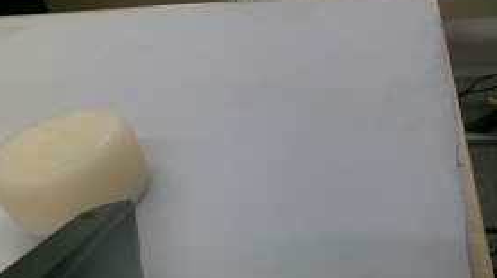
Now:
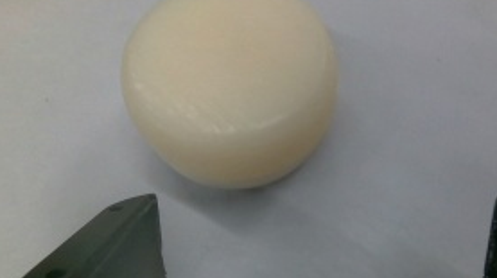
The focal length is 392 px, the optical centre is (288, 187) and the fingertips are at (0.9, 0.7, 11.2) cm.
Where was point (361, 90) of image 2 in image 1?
[173, 159]
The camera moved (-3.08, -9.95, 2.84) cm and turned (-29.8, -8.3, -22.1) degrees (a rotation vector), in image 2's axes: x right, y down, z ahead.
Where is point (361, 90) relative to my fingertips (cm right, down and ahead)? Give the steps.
Same point in image 1: (173, 159)
Lens distortion: small
Corrected for the turn = (173, 159) rotated by (29.8, 8.3, 22.1) degrees = (281, -108)
Disparity in y = -108 - 90 = -198 px
Pixels from centre = -108 - 187 = -295 px
Depth = (focal length * move down - pixels from centre * move ahead) / disparity = (392 * (-9.95) - (-295) * 2.84) / (-198) = (-3900.4 - (-837.8)) / (-198) = -3062.6 / (-198) = 15.5 cm
Right of the camera = (x - centre x) * depth / focal length = (361 - 288) * 15.5 / 392 = 2.9 cm
Down from the camera = (y - centre y) * depth / focal length = (90 - 187) * 15.5 / 392 = -3.8 cm
From the fingertips = (right, down, depth) - fingertips = (2.9, -3.8, 15.5) - (0.9, 0.7, 11.2) = (2.0, -4.5, 4.3) cm
Between the fingers? no
